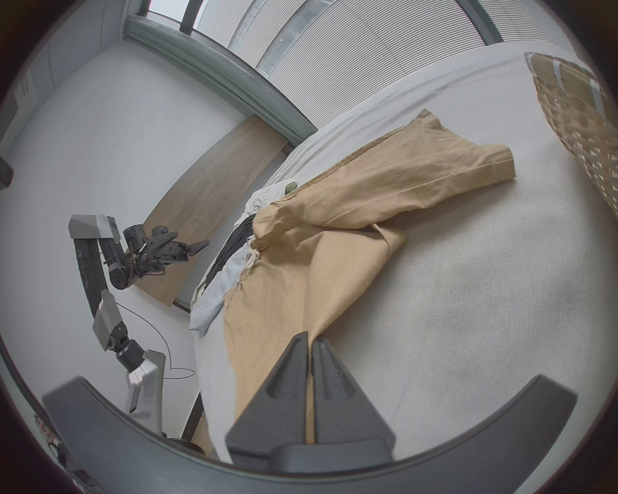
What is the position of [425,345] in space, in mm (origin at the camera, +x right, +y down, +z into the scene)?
(73, 61, 81)

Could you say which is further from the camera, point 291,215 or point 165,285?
point 165,285

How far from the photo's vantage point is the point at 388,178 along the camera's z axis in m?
0.115

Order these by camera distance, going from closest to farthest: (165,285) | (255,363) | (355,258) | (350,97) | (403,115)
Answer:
1. (355,258)
2. (255,363)
3. (403,115)
4. (165,285)
5. (350,97)

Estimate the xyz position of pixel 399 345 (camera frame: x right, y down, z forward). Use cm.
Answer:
(6.2, 6.6, 9.4)

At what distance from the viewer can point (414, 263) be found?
11.7 centimetres

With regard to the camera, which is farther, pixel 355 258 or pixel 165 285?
pixel 165 285

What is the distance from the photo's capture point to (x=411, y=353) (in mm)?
85

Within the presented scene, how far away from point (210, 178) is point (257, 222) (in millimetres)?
895

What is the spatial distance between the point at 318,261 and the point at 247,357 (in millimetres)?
169

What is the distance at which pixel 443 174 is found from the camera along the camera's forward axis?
0.098 m

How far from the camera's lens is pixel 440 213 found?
11.7 centimetres

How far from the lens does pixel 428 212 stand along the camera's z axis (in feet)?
0.420

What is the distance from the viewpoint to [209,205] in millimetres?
925

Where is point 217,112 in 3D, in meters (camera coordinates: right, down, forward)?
(-0.724, -1.081, 0.986)

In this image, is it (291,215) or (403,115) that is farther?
(403,115)

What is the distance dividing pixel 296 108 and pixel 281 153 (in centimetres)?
39.3

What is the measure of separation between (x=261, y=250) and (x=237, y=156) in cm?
101.5

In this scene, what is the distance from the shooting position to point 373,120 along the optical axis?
1.172 ft

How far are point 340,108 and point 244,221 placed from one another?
107.2cm

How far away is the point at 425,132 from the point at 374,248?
0.199 metres

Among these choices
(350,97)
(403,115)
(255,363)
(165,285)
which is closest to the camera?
(255,363)

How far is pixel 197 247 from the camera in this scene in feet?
1.166
